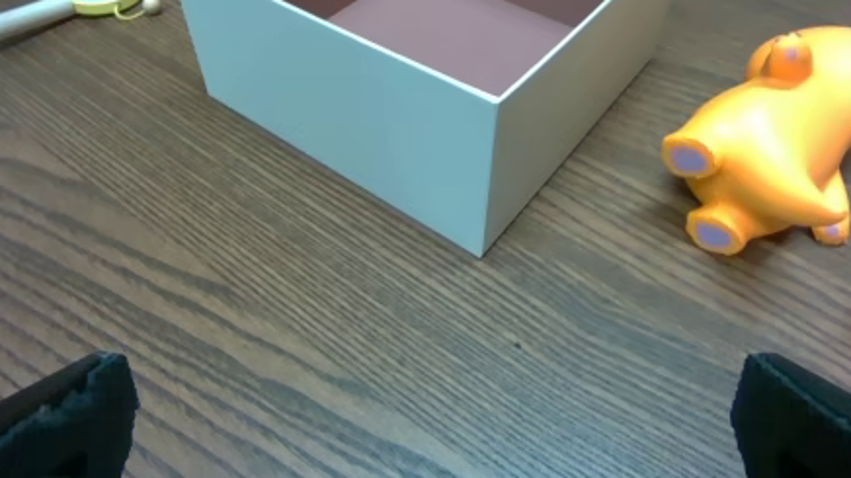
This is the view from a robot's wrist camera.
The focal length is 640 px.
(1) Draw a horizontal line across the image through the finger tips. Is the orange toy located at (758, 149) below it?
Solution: no
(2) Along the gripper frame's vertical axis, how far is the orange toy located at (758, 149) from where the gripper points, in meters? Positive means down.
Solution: 0.03
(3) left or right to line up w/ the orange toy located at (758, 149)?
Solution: right
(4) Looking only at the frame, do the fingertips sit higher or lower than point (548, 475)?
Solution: higher
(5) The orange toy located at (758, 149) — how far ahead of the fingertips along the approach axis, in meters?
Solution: 0.16
